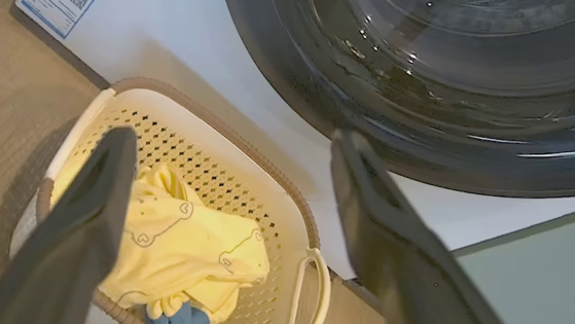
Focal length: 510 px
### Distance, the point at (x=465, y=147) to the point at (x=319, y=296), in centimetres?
~20.6 cm.

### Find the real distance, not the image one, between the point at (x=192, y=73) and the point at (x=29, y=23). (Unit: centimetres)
~23.7 cm.

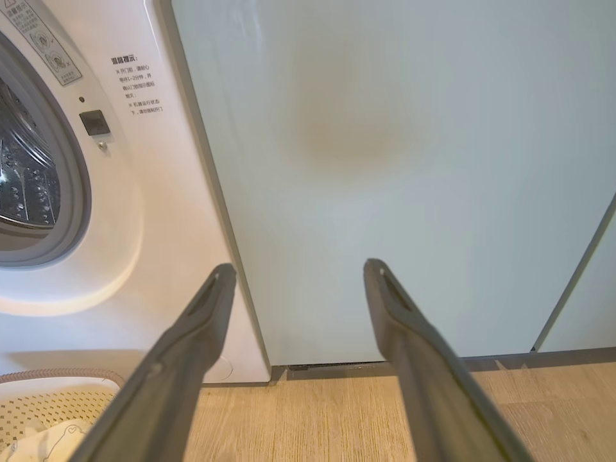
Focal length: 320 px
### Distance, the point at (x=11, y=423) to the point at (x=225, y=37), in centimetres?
~65.2 cm.

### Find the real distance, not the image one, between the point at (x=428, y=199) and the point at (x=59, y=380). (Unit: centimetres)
~57.5 cm.

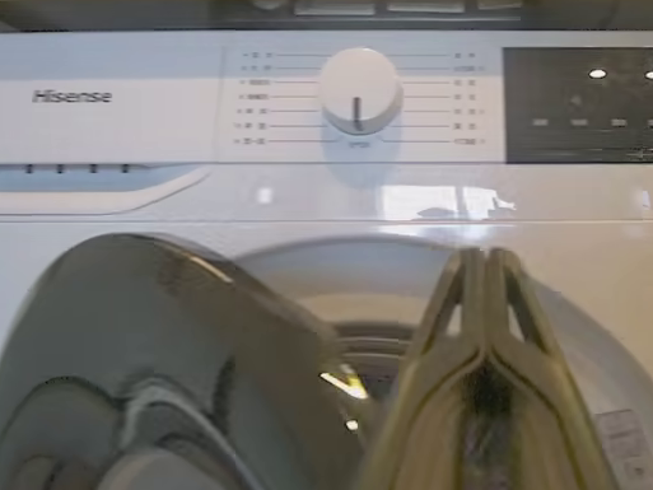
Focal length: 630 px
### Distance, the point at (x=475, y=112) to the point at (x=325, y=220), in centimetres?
~11.3 cm.

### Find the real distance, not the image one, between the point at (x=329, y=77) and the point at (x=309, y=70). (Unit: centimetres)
~2.3 cm.

